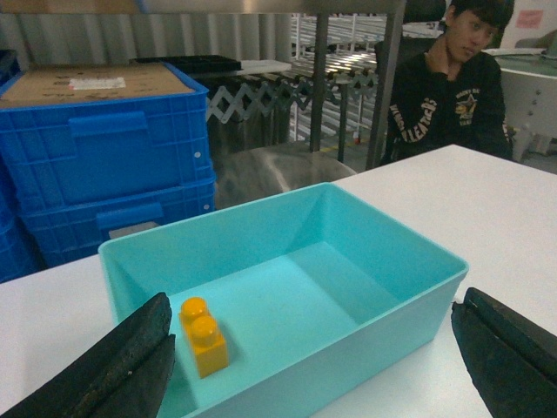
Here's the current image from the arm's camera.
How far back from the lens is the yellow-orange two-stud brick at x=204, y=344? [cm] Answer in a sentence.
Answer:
The range from the camera to the yellow-orange two-stud brick at x=204, y=344 is 33.5 cm.
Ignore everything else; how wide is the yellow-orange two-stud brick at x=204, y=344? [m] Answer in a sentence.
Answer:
The yellow-orange two-stud brick at x=204, y=344 has a width of 0.032 m.
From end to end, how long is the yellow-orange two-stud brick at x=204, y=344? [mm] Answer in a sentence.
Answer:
The longest visible dimension of the yellow-orange two-stud brick at x=204, y=344 is 77 mm.
